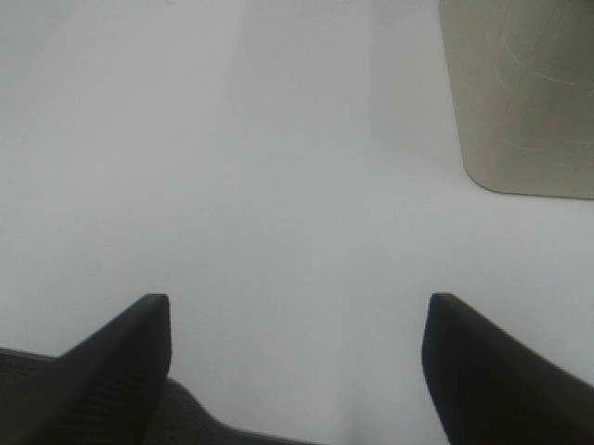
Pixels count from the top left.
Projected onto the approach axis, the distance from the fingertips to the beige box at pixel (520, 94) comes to 9.2 inches.
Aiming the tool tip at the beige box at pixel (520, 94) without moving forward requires 6.4 inches right and 1.1 inches up.
